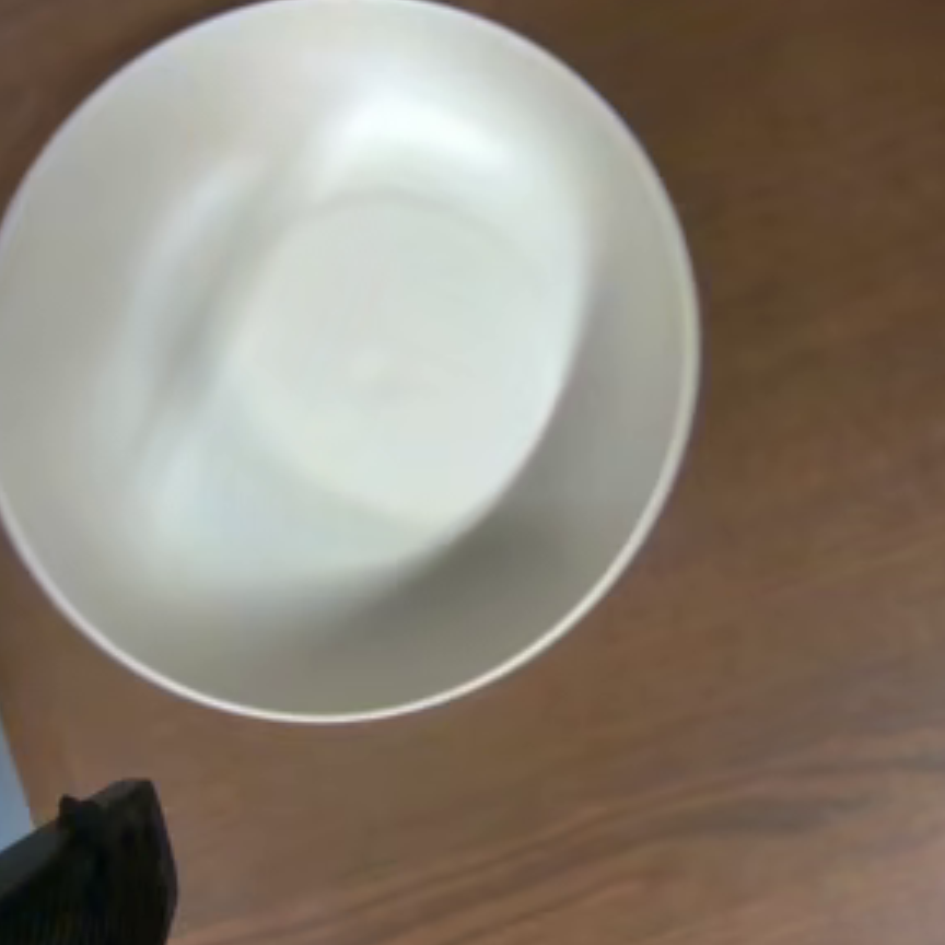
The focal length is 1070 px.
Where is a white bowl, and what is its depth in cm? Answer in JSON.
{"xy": [339, 339], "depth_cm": 34.2}
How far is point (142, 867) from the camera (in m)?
0.090
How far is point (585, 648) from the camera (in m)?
0.328
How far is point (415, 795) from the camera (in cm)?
32.7
